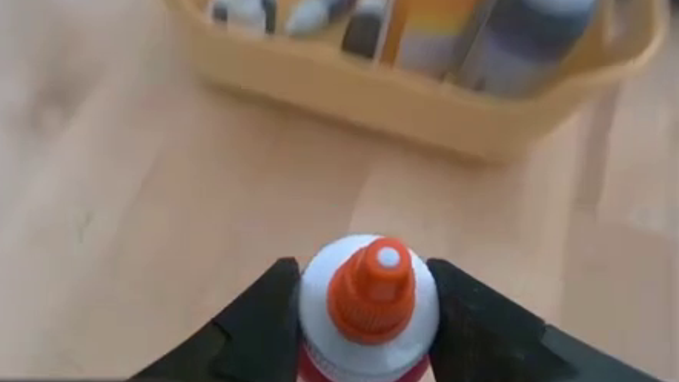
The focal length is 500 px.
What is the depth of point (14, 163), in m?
0.22
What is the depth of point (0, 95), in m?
0.24
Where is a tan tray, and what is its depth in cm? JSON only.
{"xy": [298, 72], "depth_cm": 20.8}
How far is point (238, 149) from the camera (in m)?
0.23
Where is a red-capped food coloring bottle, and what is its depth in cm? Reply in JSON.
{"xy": [369, 306], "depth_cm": 8.2}
